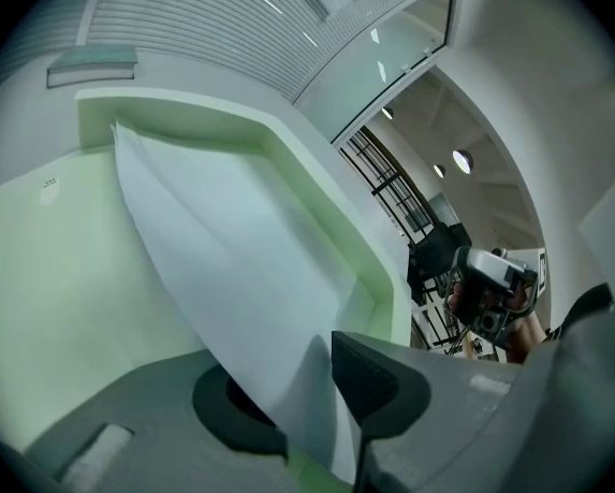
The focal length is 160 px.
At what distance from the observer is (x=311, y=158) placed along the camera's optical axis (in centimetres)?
19.3

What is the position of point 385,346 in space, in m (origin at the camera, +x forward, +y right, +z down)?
(0.071, 0.041, 0.053)

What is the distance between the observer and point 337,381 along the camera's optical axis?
88mm

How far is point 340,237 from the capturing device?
175 millimetres

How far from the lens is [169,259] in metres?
0.095

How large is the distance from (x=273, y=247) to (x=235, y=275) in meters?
0.048

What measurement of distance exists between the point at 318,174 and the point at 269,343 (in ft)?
0.566

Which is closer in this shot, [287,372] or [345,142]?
[287,372]

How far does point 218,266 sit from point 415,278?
6.806 feet

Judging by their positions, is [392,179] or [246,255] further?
[392,179]

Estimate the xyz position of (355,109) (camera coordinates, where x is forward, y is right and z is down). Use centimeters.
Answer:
(134.7, 47.6, -142.5)

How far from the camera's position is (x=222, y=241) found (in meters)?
0.129

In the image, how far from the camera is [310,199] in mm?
178

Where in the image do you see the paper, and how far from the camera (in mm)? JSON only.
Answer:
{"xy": [223, 261], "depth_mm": 121}

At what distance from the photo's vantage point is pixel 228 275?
11.8 centimetres

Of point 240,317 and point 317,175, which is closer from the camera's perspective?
point 240,317

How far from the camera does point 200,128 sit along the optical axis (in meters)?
0.139

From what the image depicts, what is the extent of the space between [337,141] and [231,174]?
6.446ft
